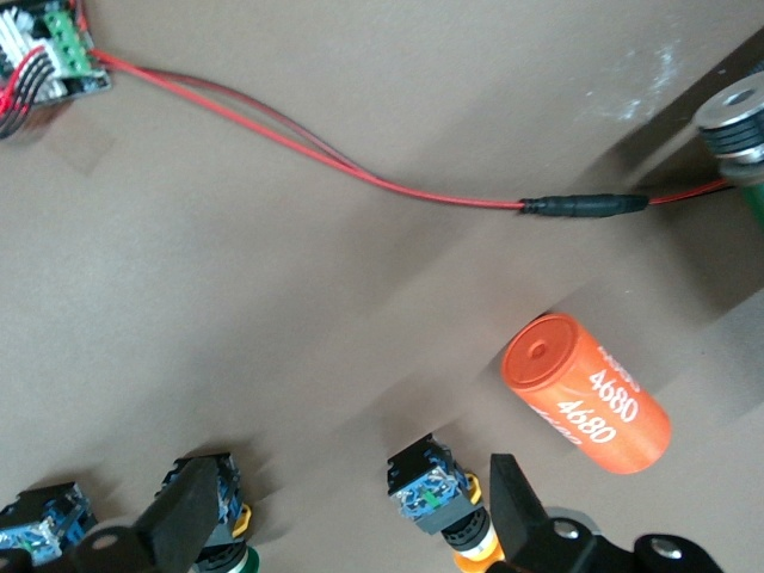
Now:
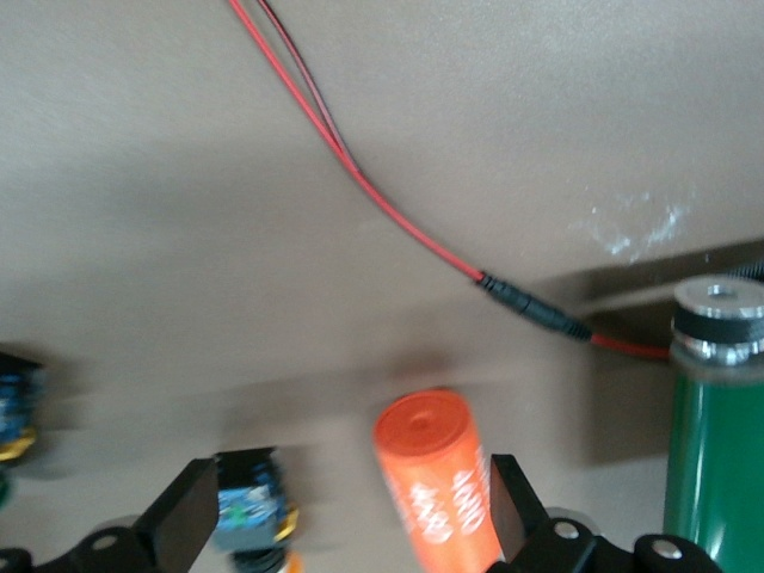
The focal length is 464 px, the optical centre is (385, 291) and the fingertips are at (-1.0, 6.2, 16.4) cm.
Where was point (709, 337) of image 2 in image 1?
[750, 139]
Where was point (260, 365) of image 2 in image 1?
[385, 372]
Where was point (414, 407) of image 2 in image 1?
[527, 341]
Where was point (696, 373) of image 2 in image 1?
[755, 177]
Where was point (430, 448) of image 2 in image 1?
[555, 366]
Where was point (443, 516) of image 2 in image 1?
[599, 421]
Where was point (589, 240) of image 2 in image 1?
[600, 120]
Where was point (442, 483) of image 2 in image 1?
[582, 392]
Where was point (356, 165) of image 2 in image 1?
[371, 174]
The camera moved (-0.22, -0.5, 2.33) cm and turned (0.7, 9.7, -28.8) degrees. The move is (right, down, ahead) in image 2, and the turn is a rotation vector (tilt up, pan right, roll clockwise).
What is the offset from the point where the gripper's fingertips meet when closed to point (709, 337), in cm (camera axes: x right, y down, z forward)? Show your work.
In image 1: (750, 139)
Lens distortion: small
With the camera's turn undone = (750, 139) rotated by (-0.7, -9.7, 28.8) degrees = (661, 316)
Parallax in x = 661 - 709 = -48 px
Pixels from centre = 661 - 385 = 276 px
Depth = (focal length * move right - pixels from centre * move ahead) / parallax = (464 * (-0.22) - 276 * 2.33) / (-48) = (-102.08 - 643.08) / (-48) = -745.16 / (-48) = 15.5 cm
Right of the camera: about 11.0 cm
Down from the camera: about 1.5 cm
Offset = (right, down, depth) - fingertips = (11.0, 1.5, 15.5) - (-1.0, 6.2, 16.4) = (12.0, -4.7, -0.9) cm
Would closing now pinch that exact spot? no
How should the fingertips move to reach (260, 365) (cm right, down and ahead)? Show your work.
In image 1: (385, 372)
Lens distortion: small
With the camera's turn undone = (385, 372) rotated by (-0.7, -9.7, 28.8) degrees = (267, 349)
Parallax in y = 349 - 365 = -16 px
Pixels from centre = 349 - 291 = 58 px
Depth = (focal length * move down - pixels from centre * move ahead) / parallax = (464 * (-0.5) - 58 * 2.33) / (-16) = (-232 - 135.14) / (-16) = -367.14 / (-16) = 22.9 cm
Right of the camera = (x - centre x) * depth / focal length = (260 - 385) * 22.9 / 464 = -6.2 cm
Down from the camera = (y - centre y) * depth / focal length = (365 - 291) * 22.9 / 464 = 3.7 cm
Offset = (right, down, depth) - fingertips = (-6.2, 3.7, 22.9) - (-1.0, 6.2, 16.4) = (-5.2, -2.5, 6.5) cm
Would closing now pinch that exact spot? no
